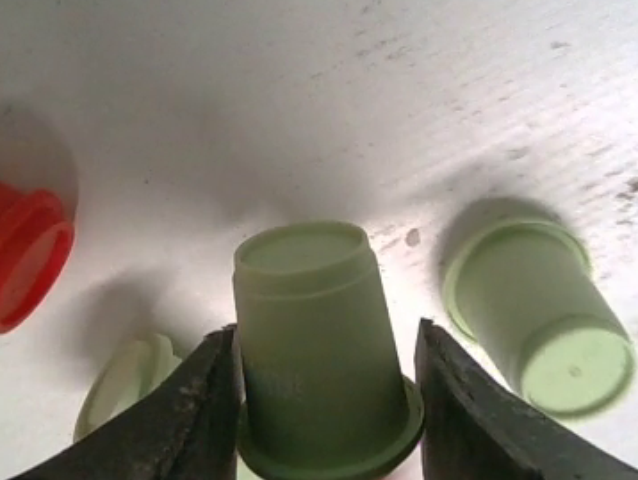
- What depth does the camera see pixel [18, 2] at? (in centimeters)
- Relative to the camera, pixel [18, 2] sits at a depth of 14.5 centimeters.
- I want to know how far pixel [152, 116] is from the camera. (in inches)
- Along the camera's viewing axis, pixel [152, 116] is 6.2 inches out.
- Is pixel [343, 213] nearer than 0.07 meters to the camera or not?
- No.
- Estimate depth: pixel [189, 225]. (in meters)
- In camera coordinates, pixel [189, 225] has a depth of 0.170 meters.
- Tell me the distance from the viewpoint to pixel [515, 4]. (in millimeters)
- The camera sees pixel [515, 4] at a depth of 148 millimeters.
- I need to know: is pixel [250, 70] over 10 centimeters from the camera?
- Yes.
